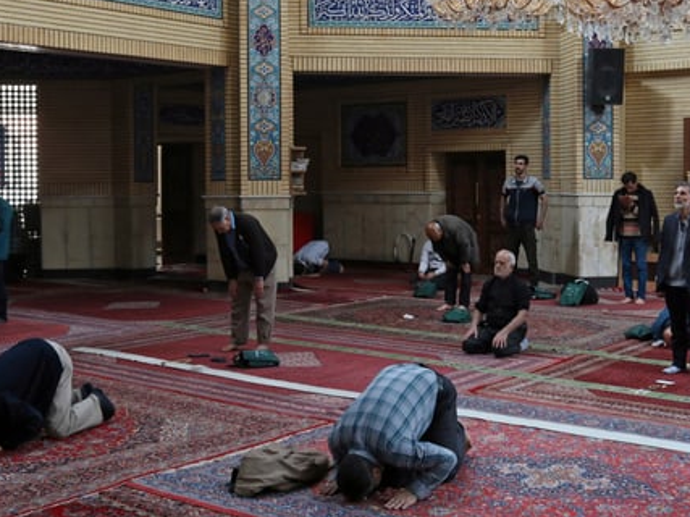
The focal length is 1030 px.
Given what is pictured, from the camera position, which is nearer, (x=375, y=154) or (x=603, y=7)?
(x=603, y=7)

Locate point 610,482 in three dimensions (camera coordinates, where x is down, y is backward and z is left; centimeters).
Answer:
(82, -381, -97)

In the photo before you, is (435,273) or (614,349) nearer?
(614,349)

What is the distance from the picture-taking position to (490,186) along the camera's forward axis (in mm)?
12135

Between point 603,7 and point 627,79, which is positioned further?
point 627,79

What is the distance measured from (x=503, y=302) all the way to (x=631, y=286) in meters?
3.18

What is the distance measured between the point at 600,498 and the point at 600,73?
23.2ft

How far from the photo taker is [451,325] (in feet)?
25.9

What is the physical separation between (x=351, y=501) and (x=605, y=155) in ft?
24.6

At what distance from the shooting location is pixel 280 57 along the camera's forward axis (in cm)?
1008

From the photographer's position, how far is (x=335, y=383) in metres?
5.69

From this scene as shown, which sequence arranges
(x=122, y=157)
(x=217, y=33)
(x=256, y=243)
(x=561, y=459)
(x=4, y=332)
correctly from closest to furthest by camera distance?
(x=561, y=459) → (x=256, y=243) → (x=4, y=332) → (x=217, y=33) → (x=122, y=157)

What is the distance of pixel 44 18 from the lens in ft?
27.0

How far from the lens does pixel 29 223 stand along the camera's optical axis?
12.0 metres

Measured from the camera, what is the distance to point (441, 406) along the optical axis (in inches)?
149

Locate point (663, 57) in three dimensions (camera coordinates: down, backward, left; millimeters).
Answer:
(-1980, -10169, -3132)

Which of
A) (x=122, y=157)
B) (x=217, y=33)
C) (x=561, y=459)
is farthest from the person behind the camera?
(x=122, y=157)

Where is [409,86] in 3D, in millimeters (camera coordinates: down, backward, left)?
(-2078, -12427, -780)

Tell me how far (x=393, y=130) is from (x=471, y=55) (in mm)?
2364

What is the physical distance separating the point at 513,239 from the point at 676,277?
164 inches

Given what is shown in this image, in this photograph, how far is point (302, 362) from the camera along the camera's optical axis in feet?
20.8

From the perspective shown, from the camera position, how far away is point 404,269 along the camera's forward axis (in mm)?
12679

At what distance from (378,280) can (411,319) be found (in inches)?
131
